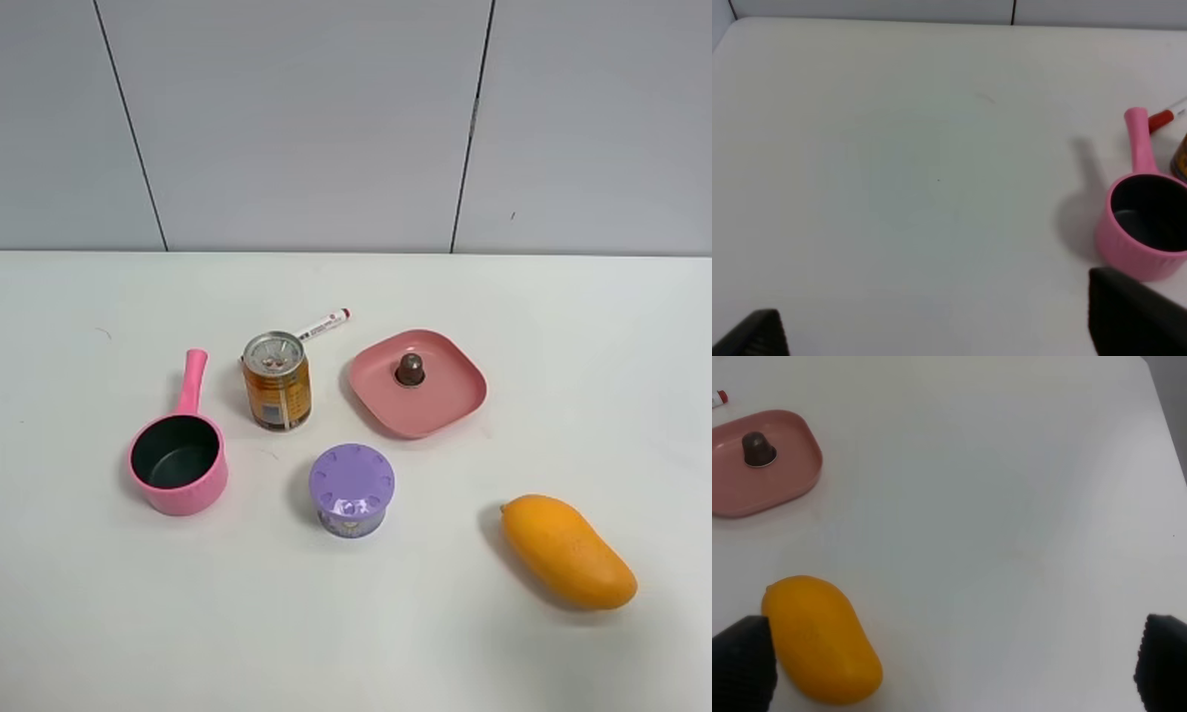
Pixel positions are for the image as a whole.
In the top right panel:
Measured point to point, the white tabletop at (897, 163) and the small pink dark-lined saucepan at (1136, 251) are 10.4in apart.
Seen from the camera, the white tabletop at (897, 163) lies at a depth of 20.3in.
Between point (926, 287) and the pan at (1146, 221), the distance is 9.0in.
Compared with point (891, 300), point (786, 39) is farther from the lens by 10.6in.
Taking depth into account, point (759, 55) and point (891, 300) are 17.0in apart.
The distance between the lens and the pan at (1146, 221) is 17.9in.
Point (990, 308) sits 15.8in from the camera.
